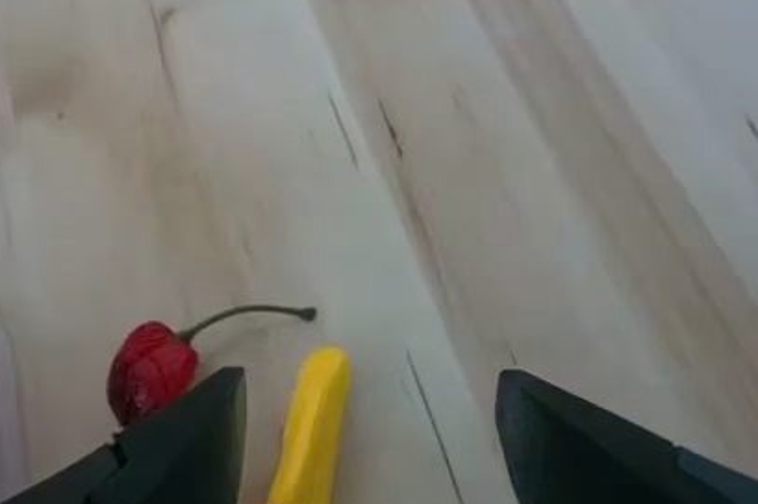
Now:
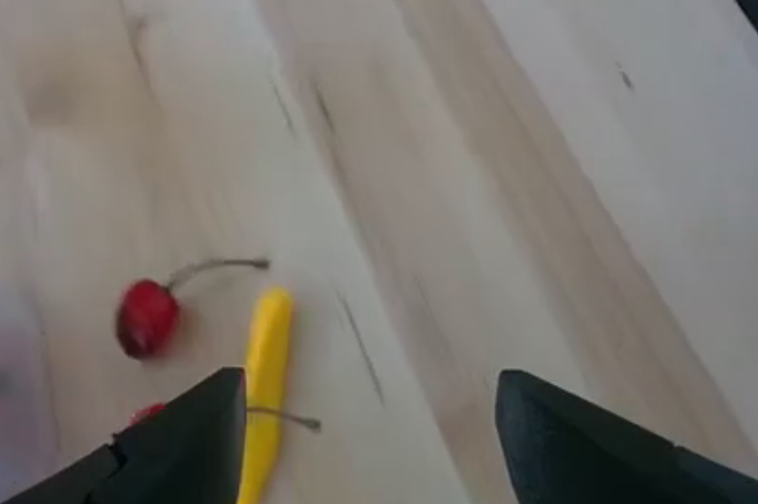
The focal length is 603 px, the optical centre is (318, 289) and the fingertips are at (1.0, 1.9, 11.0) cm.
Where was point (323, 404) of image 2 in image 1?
out of view
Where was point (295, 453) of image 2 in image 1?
out of view
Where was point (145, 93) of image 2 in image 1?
[168, 95]
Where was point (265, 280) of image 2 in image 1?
[312, 334]
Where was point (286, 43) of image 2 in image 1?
[347, 55]
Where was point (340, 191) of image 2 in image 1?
[411, 232]
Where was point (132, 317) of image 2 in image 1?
[135, 371]
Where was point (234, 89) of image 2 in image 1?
[281, 101]
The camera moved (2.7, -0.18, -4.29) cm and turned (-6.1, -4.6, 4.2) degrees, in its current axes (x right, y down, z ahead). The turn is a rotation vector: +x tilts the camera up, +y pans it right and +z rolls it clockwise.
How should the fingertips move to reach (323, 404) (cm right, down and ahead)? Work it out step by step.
Same point in image 1: out of view, so can't triangulate
Depth by eye ≈ 17.9 cm
Right of the camera = (x − centre x) × depth ÷ focal length = (323 − 318) × 17.9 ÷ 603 = 0.1 cm
Down from the camera = (y − centre y) × depth ÷ focal length = (404 − 289) × 17.9 ÷ 603 = 3.4 cm
From the fingertips = (right, down, depth) − fingertips = (0.1, 3.4, 17.9) − (1.0, 1.9, 11.0) = (-0.9, 1.5, 6.9) cm
Between the fingers? no
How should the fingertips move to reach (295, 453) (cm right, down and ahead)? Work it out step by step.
Same point in image 1: out of view, so can't triangulate
Depth by eye ≈ 17.7 cm
Right of the camera = (x − centre x) × depth ÷ focal length = (295 − 318) × 17.7 ÷ 603 = -0.7 cm
Down from the camera = (y − centre y) × depth ÷ focal length = (453 − 289) × 17.7 ÷ 603 = 4.8 cm
From the fingertips = (right, down, depth) − fingertips = (-0.7, 4.8, 17.7) − (1.0, 1.9, 11.0) = (-1.7, 2.9, 6.7) cm
Between the fingers? no
